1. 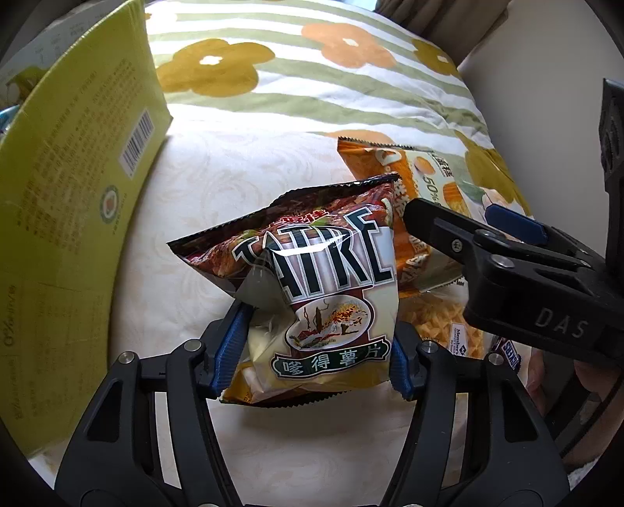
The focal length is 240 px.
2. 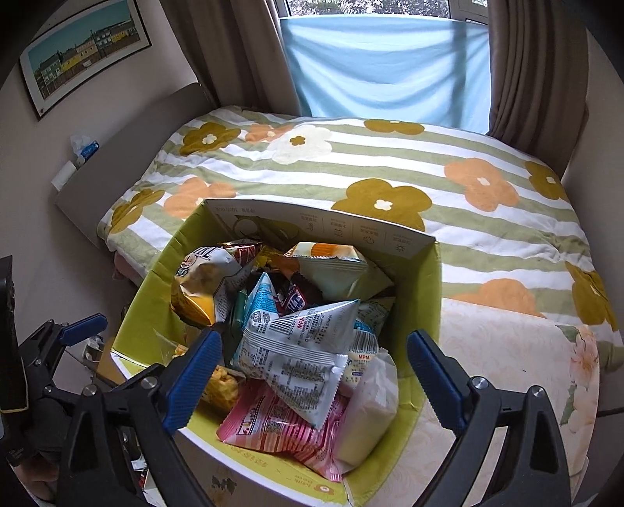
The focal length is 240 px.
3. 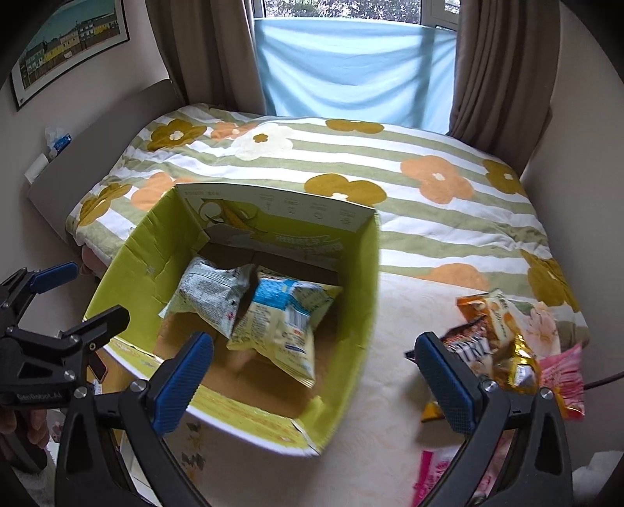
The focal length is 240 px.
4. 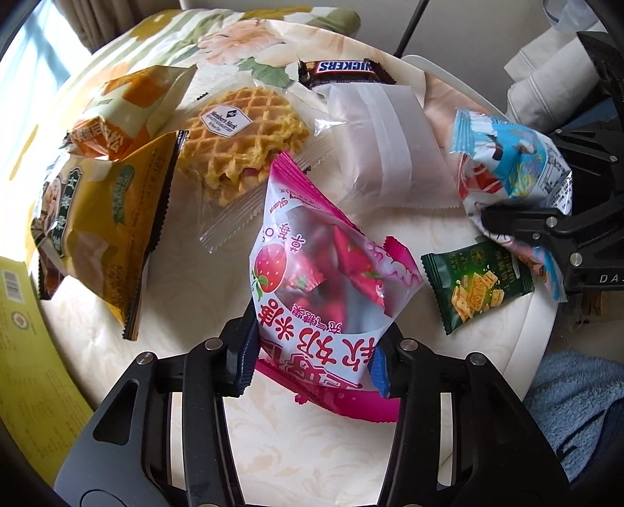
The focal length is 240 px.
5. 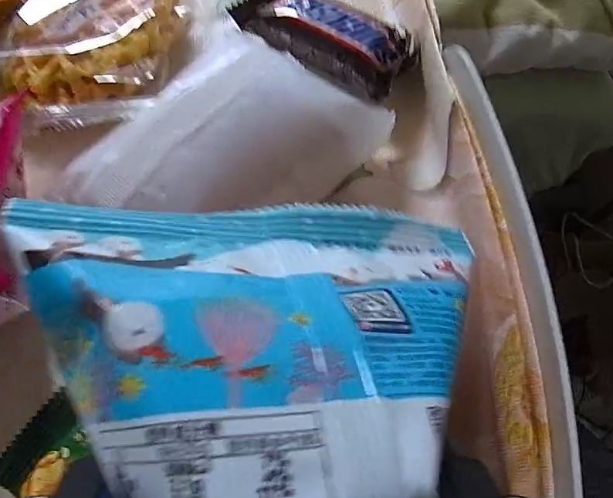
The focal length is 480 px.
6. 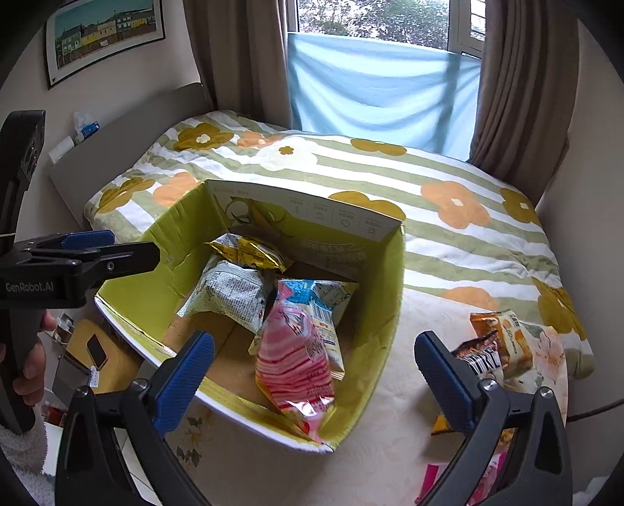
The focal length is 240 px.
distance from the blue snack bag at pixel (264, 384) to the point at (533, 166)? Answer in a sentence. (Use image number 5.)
I get 0.539 m.
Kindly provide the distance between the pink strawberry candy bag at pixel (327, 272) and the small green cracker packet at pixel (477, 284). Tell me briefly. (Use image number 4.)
Best guess: 0.110 m.
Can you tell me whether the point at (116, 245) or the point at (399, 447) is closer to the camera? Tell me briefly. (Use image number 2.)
Looks like the point at (399, 447).
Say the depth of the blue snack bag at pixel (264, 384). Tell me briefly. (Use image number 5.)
Roughly 0.077 m from the viewpoint.
